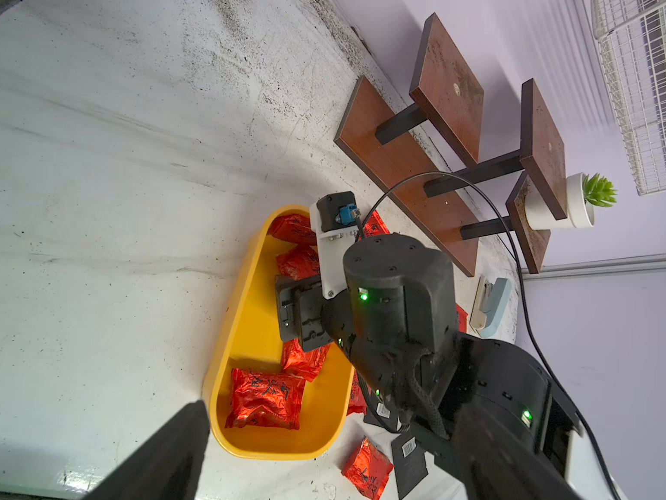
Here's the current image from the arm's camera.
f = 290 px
In the photo, the yellow box at 249,344 is found to the left of the gripper.
Centering the claw on the red tea bag at 367,468 means moving it 4.5 centimetres to the right and 34.6 centimetres down.
